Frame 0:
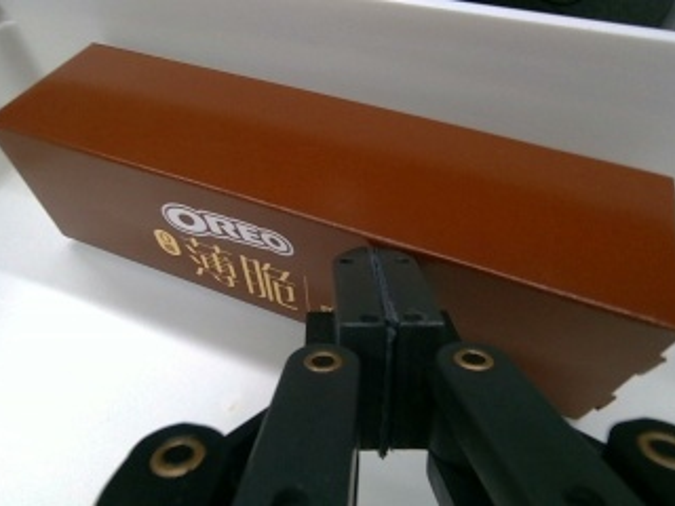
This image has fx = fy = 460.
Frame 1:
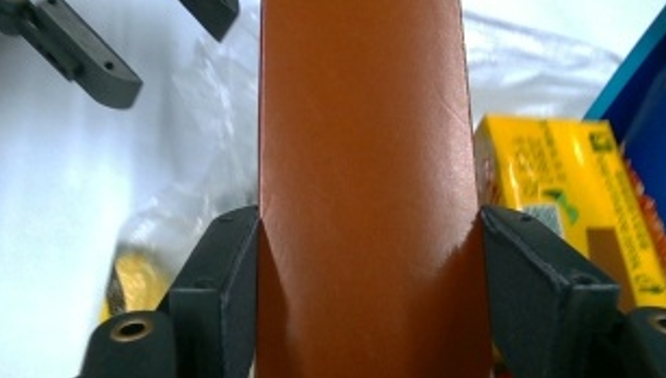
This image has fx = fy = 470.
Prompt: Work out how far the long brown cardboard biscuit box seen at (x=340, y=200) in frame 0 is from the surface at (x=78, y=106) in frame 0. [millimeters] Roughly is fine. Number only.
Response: 95

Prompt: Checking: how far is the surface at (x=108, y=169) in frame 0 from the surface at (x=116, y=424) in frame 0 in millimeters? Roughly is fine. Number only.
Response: 77

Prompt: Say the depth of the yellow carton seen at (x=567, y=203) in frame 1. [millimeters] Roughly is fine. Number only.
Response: 128

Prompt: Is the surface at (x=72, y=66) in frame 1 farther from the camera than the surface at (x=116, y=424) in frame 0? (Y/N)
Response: Y

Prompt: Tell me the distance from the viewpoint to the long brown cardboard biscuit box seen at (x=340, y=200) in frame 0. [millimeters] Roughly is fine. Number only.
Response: 96

